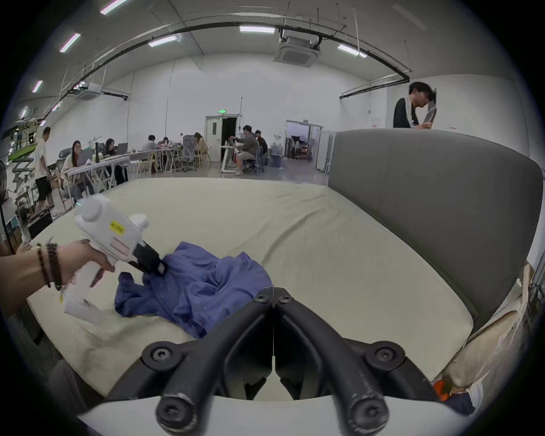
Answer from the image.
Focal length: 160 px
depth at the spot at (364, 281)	0.36 m.
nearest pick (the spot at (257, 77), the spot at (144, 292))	The spot at (144, 292).
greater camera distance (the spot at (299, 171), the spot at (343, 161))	The spot at (299, 171).
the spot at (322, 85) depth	5.45 m.
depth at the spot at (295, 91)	5.55 m.
